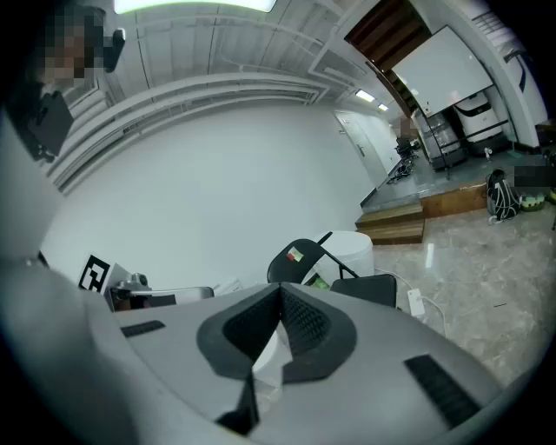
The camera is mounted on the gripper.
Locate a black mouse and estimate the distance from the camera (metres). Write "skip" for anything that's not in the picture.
skip
